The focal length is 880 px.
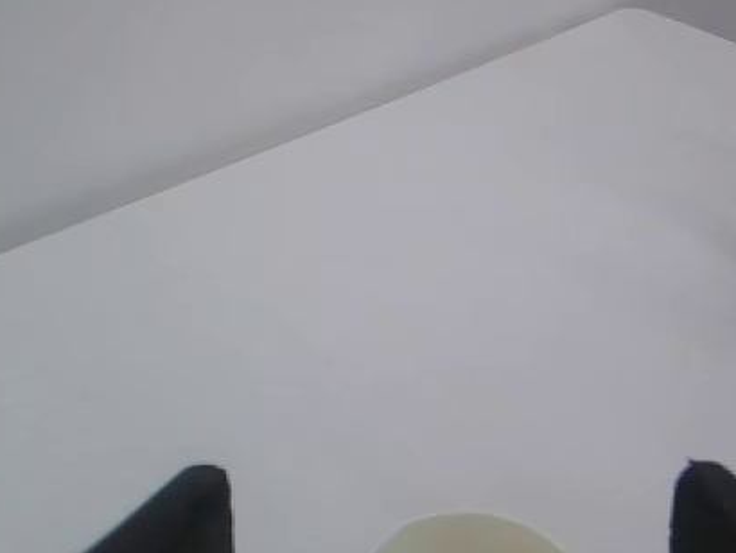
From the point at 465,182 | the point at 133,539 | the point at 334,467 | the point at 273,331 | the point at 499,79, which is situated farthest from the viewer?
the point at 499,79

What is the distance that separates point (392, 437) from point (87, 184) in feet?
0.780

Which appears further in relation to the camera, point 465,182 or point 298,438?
point 465,182

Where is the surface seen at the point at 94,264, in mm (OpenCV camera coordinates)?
(-140, -6, 469)

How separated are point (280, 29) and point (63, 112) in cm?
15.0

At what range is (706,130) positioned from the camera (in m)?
0.681

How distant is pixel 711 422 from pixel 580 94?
1.205 ft

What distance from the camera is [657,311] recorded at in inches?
19.07

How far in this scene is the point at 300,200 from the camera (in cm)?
53.9

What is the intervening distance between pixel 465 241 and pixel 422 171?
0.081 meters

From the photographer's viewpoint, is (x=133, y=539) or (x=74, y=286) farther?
(x=74, y=286)

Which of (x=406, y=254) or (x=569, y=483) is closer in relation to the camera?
(x=569, y=483)

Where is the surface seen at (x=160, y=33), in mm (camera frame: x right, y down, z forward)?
(-111, -131, 494)

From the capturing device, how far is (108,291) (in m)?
0.453

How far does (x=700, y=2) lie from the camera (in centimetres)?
105.0

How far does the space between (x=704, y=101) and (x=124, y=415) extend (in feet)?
1.811

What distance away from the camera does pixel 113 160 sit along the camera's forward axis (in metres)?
0.514

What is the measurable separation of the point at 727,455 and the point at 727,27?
0.922 m

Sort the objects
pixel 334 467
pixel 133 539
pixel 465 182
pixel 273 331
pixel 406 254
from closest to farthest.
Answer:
1. pixel 133 539
2. pixel 334 467
3. pixel 273 331
4. pixel 406 254
5. pixel 465 182

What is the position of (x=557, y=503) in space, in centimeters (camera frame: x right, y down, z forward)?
(8.0, 9.6, 36.7)

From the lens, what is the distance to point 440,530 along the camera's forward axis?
0.251 m

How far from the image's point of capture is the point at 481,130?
0.639 metres

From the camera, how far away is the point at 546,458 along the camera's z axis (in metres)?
0.387
